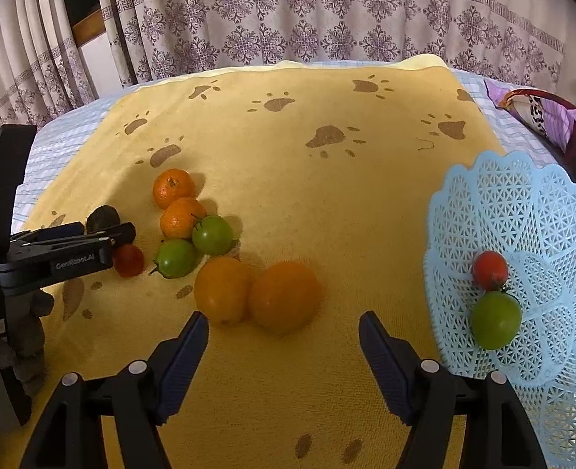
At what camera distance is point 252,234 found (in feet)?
0.607

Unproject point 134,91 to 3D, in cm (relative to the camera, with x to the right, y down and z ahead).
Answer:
(-33.0, -31.9, 42.2)

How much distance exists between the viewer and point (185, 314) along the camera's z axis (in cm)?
15.4

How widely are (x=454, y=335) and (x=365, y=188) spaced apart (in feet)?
0.423

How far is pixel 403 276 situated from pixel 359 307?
3.6cm

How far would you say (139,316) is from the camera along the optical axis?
0.154 metres

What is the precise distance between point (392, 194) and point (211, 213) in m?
0.147

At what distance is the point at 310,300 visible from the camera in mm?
132

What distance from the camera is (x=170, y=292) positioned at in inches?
6.52

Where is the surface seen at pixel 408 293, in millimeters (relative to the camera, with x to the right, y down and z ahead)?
(74, 35, 142)

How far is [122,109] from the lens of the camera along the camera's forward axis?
38.8 cm

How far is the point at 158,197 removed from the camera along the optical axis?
0.203 metres

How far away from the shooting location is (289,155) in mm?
235

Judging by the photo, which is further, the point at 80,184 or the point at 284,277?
the point at 80,184

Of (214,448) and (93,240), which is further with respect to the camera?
(93,240)

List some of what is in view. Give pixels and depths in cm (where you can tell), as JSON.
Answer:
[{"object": "green tomato", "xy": [495, 319], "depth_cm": 9.9}, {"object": "small red tomato", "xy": [129, 260], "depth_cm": 16.8}, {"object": "light blue lattice basket", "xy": [534, 210]}]

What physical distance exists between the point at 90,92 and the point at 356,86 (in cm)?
110.3
